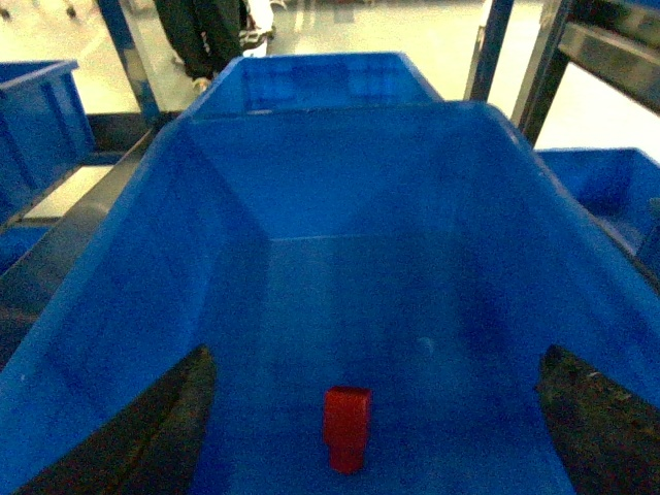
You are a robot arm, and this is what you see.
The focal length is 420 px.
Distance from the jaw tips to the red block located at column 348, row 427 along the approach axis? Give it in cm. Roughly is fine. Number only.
11
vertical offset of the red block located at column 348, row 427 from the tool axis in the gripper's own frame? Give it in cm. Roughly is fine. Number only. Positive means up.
-17
